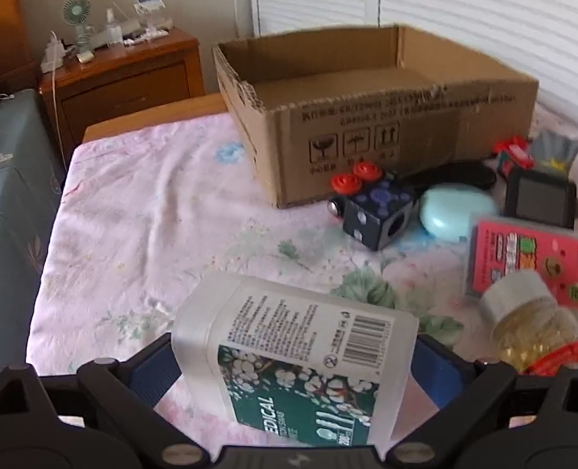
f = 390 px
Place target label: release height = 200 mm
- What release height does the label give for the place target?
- The label gives a release height of 200 mm.
- Range to the spot at (155, 218), in mm? Spell it out.
- two hundred eighty-four millimetres
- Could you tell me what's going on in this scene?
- A gripper is positioned around a white pack with a green floral label on a table covered by a pale pink patterned cloth. Behind it are an open cardboard box and an assortment of small items, including a clear jar and a light blue rounded object. A wooden cabinet stands in the background.
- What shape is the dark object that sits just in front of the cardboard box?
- It is roughly a cube.
- So how far away from us is point (290, 57) in this picture, in mm? Spell it out.
- four hundred forty-eight millimetres
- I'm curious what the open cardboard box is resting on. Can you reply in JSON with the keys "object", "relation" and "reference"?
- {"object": "open cardboard box", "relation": "on", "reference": "cloth-covered table"}
- I need to know: is point (260, 376) over 55 millimetres from the camera?
- yes
- distance point (260, 376) and point (290, 57)
(Unit: mm) Spell it out.
- four hundred nineteen millimetres
